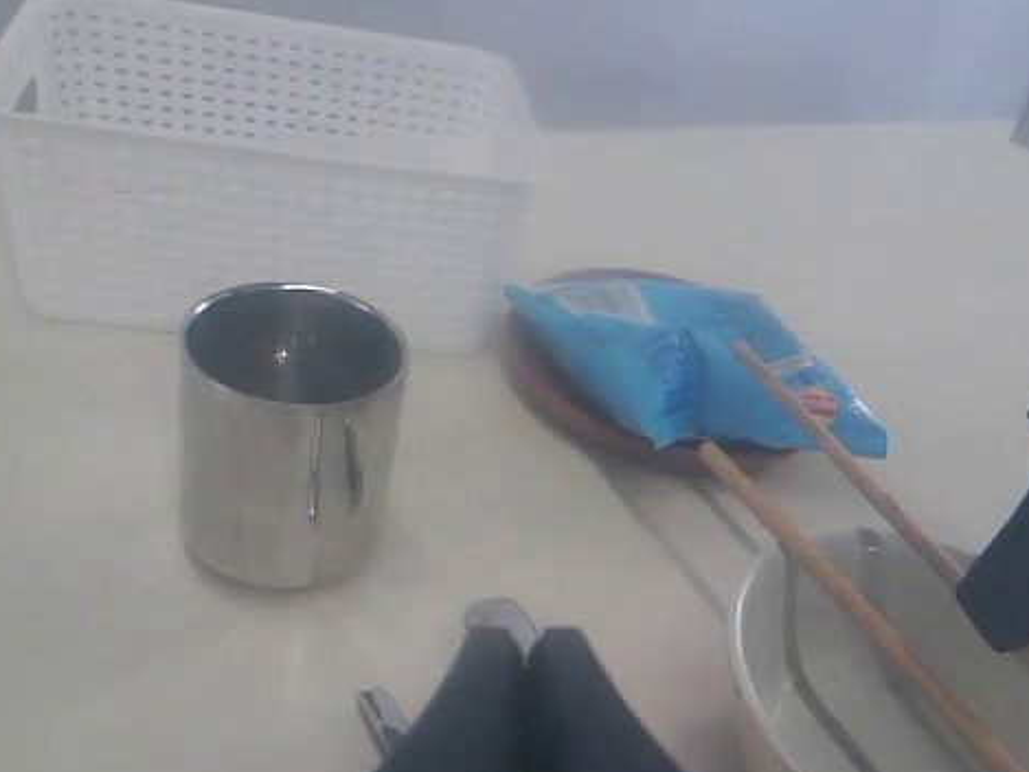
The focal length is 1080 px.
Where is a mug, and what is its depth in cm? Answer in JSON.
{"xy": [295, 369], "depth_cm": 36.3}
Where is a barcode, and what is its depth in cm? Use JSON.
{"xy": [602, 297], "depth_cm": 46.8}
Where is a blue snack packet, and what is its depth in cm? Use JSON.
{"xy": [646, 345], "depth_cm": 42.7}
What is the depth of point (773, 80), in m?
0.95
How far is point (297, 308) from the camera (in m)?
0.36
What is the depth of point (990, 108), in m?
1.10
